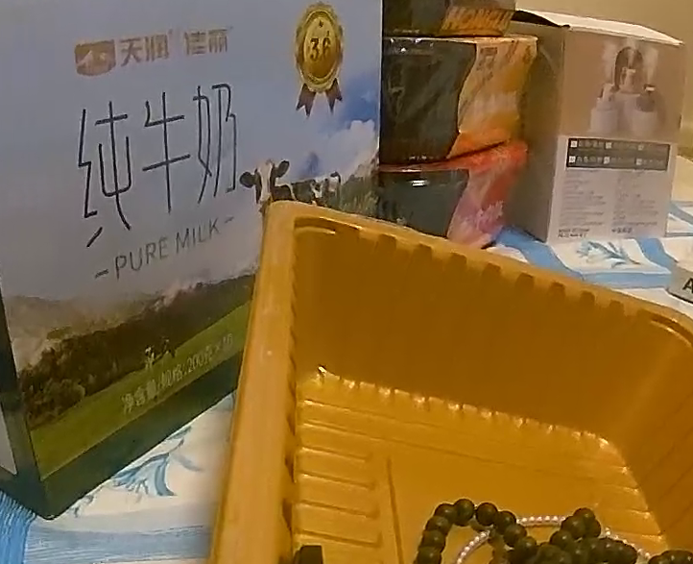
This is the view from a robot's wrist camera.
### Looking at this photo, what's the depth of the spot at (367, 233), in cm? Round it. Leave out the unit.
29

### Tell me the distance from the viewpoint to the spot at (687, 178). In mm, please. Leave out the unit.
876

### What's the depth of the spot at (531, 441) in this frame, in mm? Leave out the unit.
308

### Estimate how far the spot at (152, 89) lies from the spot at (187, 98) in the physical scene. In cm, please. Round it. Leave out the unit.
2

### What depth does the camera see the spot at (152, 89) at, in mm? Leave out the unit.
263

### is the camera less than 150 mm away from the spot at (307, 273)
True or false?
False

